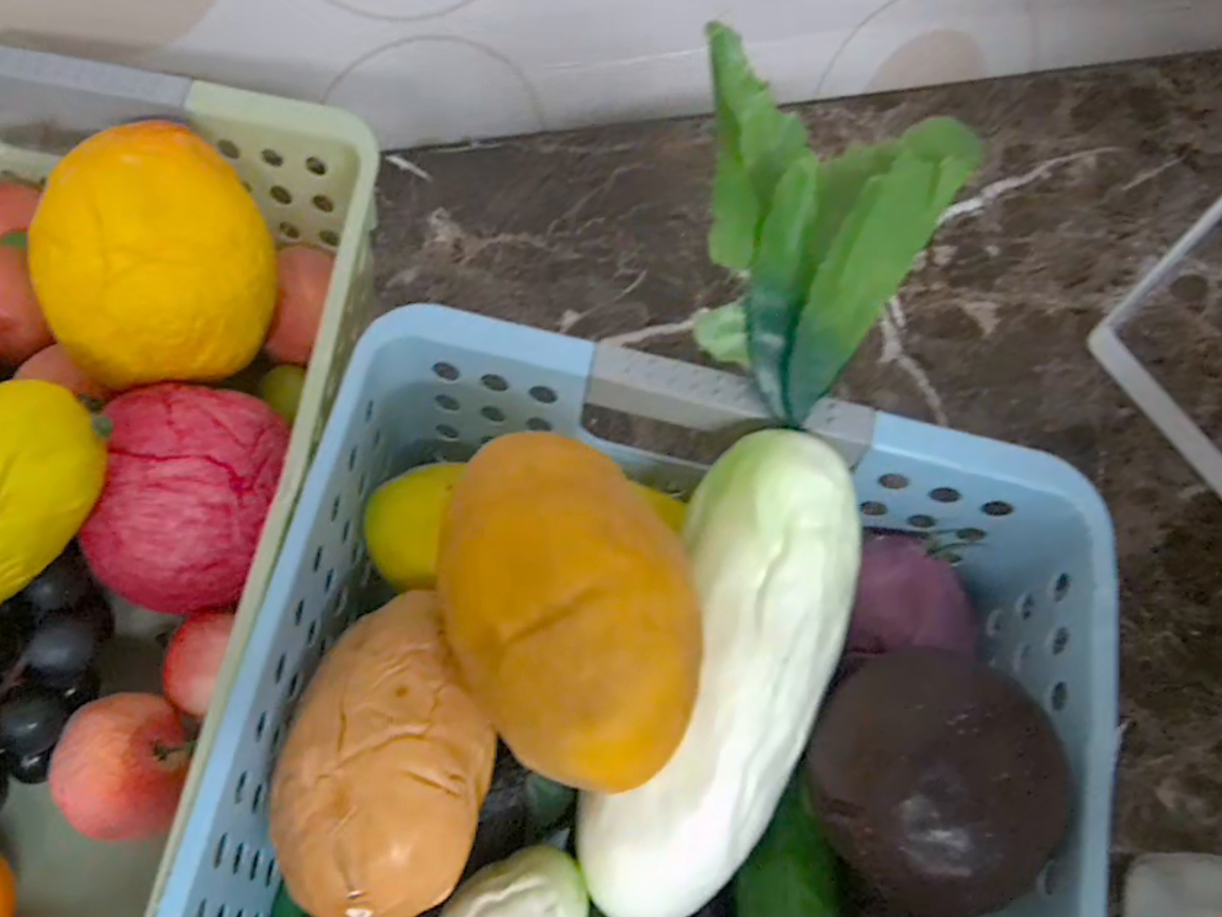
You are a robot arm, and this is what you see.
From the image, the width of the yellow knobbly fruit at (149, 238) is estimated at 6.9 centimetres.
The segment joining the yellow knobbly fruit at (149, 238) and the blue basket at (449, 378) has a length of 9.2 centimetres.
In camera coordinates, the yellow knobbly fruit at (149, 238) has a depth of 27.7 centimetres.
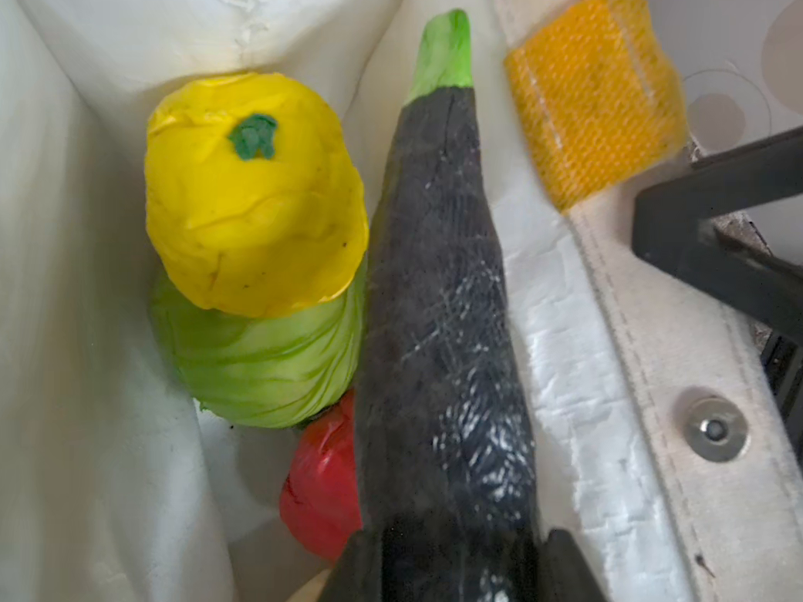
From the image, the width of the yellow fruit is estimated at 5.6 centimetres.
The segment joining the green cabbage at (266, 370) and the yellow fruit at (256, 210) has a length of 6.9 centimetres.
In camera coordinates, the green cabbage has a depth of 18.2 centimetres.
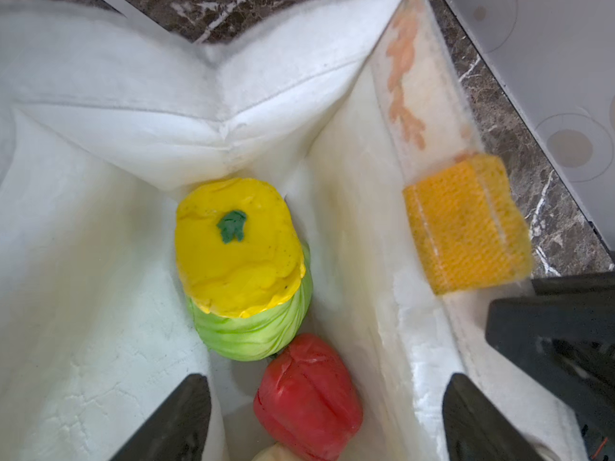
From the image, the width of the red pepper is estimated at 7.1 centimetres.
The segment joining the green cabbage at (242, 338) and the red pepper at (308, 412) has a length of 6.6 centimetres.
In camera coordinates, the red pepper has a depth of 20.7 centimetres.
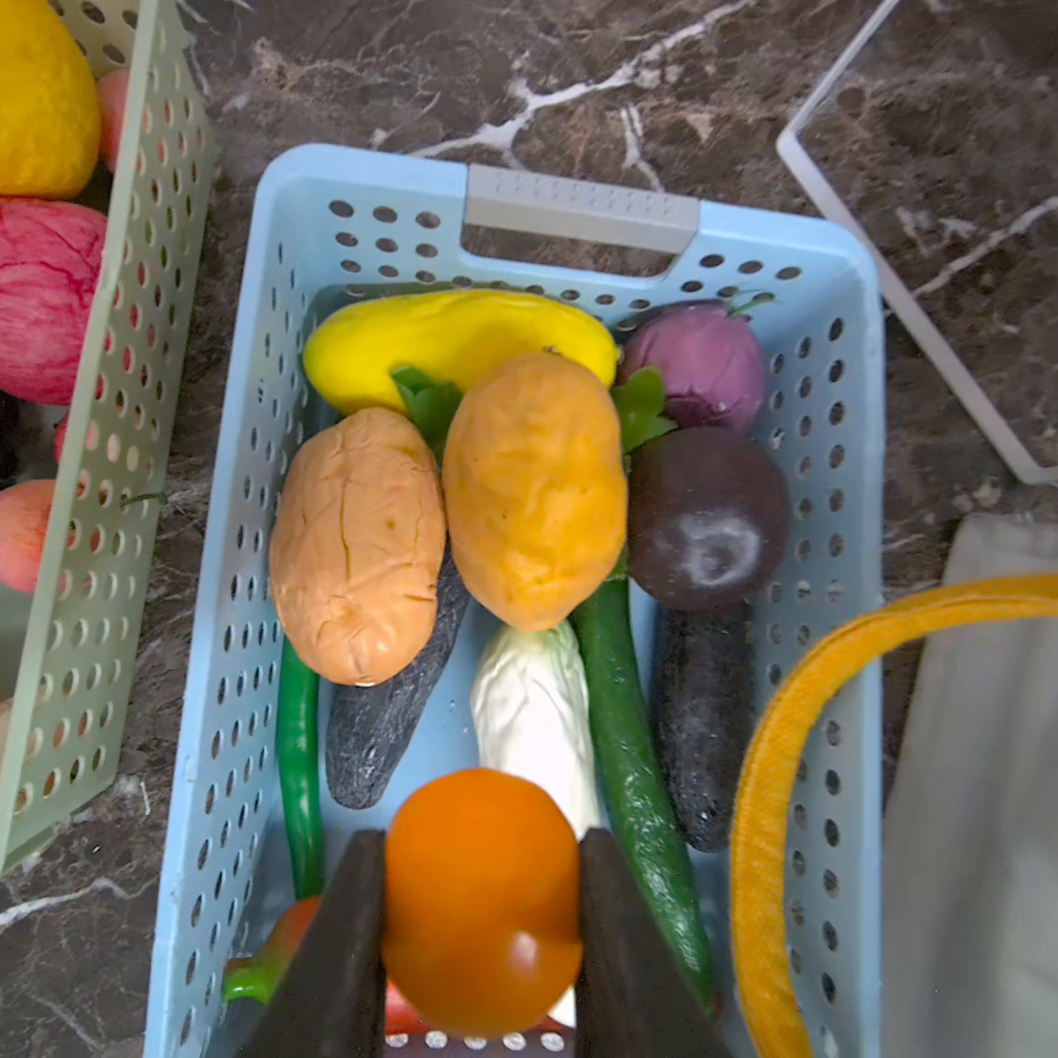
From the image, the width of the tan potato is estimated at 5.7 centimetres.
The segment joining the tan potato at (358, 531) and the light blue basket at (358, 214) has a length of 10.2 centimetres.
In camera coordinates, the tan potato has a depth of 18.7 centimetres.
